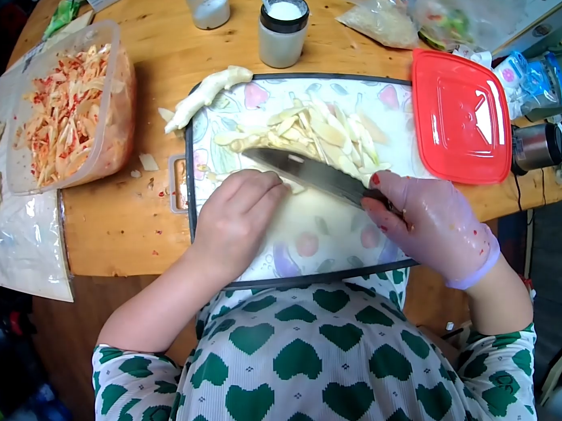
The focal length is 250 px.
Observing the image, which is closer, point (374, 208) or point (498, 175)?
point (374, 208)

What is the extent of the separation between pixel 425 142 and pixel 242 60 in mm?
304

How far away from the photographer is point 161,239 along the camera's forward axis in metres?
0.322

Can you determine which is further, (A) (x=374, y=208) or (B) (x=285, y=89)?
(B) (x=285, y=89)

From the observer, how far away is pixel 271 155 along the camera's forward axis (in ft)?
0.959

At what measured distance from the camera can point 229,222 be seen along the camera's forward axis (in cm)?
22.5

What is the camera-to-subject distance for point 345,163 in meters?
0.303

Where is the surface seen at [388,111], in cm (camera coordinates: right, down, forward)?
(15.6, -14.5, 32.0)

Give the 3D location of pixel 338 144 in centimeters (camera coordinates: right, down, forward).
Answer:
(7.1, -8.2, 29.7)

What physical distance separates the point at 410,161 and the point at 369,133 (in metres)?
0.078

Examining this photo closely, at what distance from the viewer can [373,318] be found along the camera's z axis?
27.5 cm

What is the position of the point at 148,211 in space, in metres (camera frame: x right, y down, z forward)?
(-0.190, 0.002, 0.322)

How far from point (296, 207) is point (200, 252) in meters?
0.134

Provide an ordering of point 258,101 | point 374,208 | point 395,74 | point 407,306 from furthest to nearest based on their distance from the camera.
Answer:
1. point 407,306
2. point 395,74
3. point 258,101
4. point 374,208

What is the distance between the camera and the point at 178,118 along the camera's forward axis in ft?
0.929

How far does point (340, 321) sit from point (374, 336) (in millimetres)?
46

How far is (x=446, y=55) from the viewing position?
296 millimetres

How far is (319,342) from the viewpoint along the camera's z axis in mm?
226

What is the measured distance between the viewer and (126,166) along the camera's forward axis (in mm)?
314

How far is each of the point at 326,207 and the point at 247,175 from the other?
4.77 inches

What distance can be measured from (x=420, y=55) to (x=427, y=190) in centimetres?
27.5

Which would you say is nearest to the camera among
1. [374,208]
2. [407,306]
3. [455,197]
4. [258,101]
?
[455,197]
